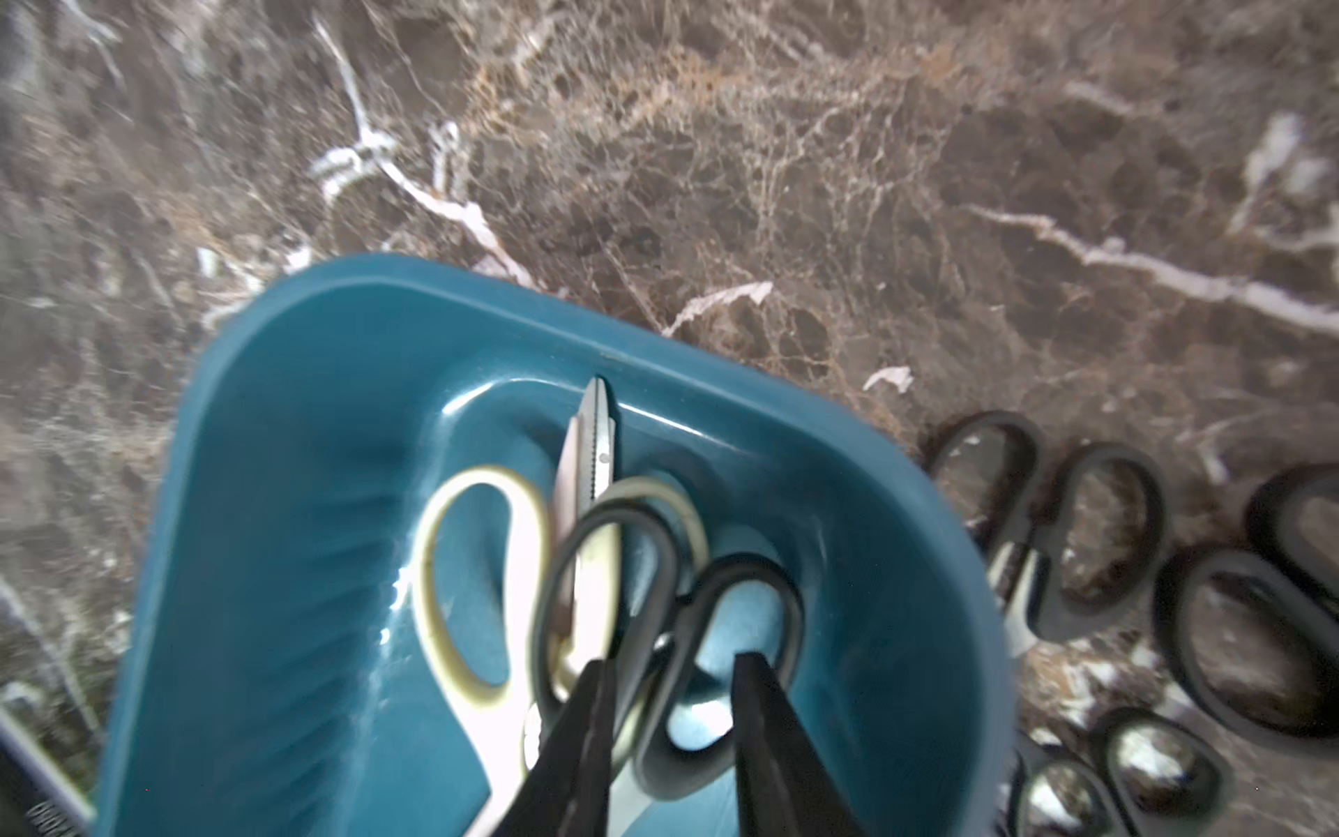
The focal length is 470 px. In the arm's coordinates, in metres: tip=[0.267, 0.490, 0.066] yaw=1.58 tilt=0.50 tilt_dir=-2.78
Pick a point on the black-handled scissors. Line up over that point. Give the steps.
Black-handled scissors: at (670, 608)
Going straight down, the gripper lands at: (684, 633)
Gap right in the picture ≈ -0.003 m
Gap up in the picture ≈ 0.006 m
Picture right, in the arm's axes = (cos(yaw), sin(yaw)) = (cos(1.58), sin(1.58)) = (-0.009, 1.000)
Picture up, in the arm's axes = (-sin(yaw), cos(yaw)) = (-1.000, -0.009)
Move = gap right × picture right + gap up × picture up = -0.003 × (-0.009, 1.000) + 0.006 × (-1.000, -0.009) = (-0.006, -0.003) m
New position = tip + move = (0.267, 0.490) + (-0.006, -0.003) = (0.261, 0.487) m
Distance to move = √((-0.006)² + (-0.003)²) = 0.007 m
Already lined up (within 0.02 m)? 0.007 < 0.02, so yes
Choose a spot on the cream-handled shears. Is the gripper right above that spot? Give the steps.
Cream-handled shears: at (526, 565)
Going straight down, the gripper lands at: (684, 633)
Gap right in the picture ≈ -0.045 m
Gap up in the picture ≈ 0.012 m
Picture right, in the arm's axes = (cos(yaw), sin(yaw)) = (cos(1.58), sin(1.58)) = (-0.009, 1.000)
Picture up, in the arm's axes = (-sin(yaw), cos(yaw)) = (-1.000, -0.009)
Move = gap right × picture right + gap up × picture up = -0.045 × (-0.009, 1.000) + 0.012 × (-1.000, -0.009) = (-0.012, -0.045) m
New position = tip + move = (0.267, 0.490) + (-0.012, -0.045) = (0.255, 0.445) m
Distance to move = √((-0.012)² + (-0.045)²) = 0.047 m
Lined up (within 0.02 m)? 0.047 ≥ 0.02, so no
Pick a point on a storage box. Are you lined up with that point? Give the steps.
Storage box: at (289, 508)
Going straight down, the gripper lands at: (684, 633)
Gap right in the picture ≈ -0.099 m
Gap up in the picture ≈ 0.029 m
Picture right, in the arm's axes = (cos(yaw), sin(yaw)) = (cos(1.58), sin(1.58)) = (-0.009, 1.000)
Picture up, in the arm's axes = (-sin(yaw), cos(yaw)) = (-1.000, -0.009)
Move = gap right × picture right + gap up × picture up = -0.099 × (-0.009, 1.000) + 0.029 × (-1.000, -0.009) = (-0.028, -0.099) m
New position = tip + move = (0.267, 0.490) + (-0.028, -0.099) = (0.239, 0.391) m
Distance to move = √((-0.028)² + (-0.099)²) = 0.103 m
Lined up (within 0.02 m)? 0.103 ≥ 0.02, so no
